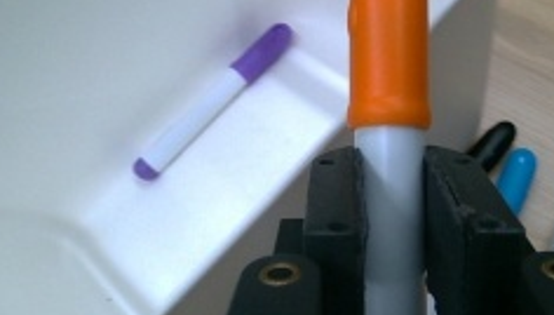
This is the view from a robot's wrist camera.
The orange-capped marker at (390, 22) has a depth from the camera of 0.091 metres.
The white bin at (24, 36) has a depth from the camera of 0.258 metres.
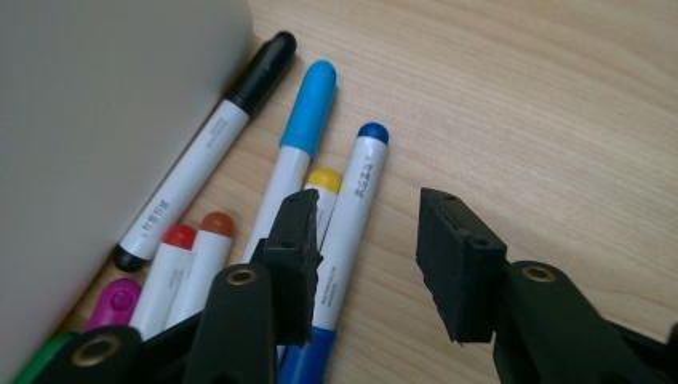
The dark blue marker at (352, 216) has a depth from the camera of 0.145 metres.
The surface at (341, 292) has a depth from the camera of 0.140 metres.
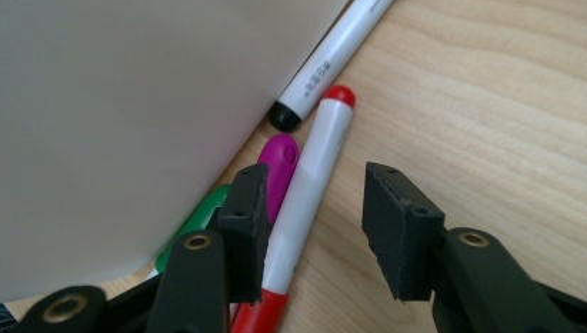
The surface at (324, 265) has a depth from the camera of 0.130 metres.
The surface at (147, 166) has a depth from the camera of 0.099 metres.
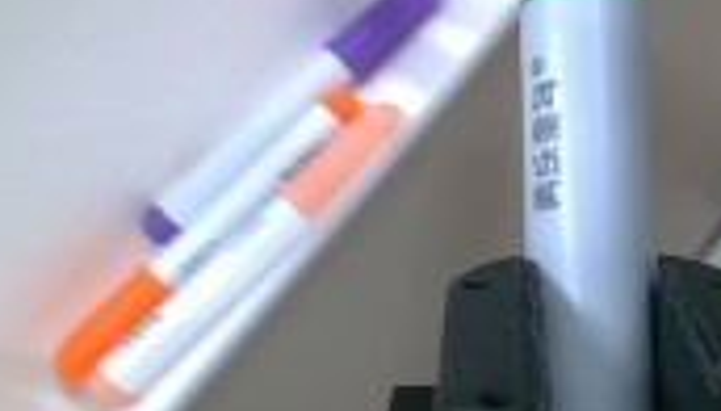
The orange marker at (215, 270) has a depth from the camera of 0.305 metres.
The surface at (173, 375) has a depth from the camera of 0.301 metres.
